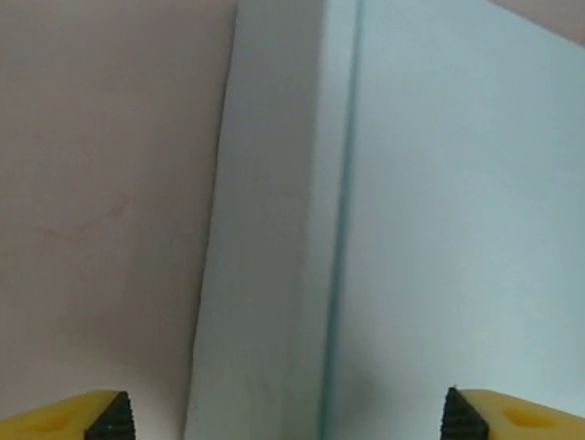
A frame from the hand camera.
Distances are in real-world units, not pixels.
How much distance lies between point (84, 25) and point (548, 99), point to point? Spell it out.

Ten centimetres

Can you tell how far point (84, 25) is from the camera? Spell it out.

Twelve centimetres

Find out if point (358, 298) is farther than 5 centimetres from the camera

Yes

How far does the camera sit from point (286, 148)? Spell it out.

Eleven centimetres

How far does point (548, 99) lie from the point of view of this shot? Spell it out.

Thirteen centimetres

Does the gap between the lens and point (108, 11) exceed 5 centimetres?

Yes

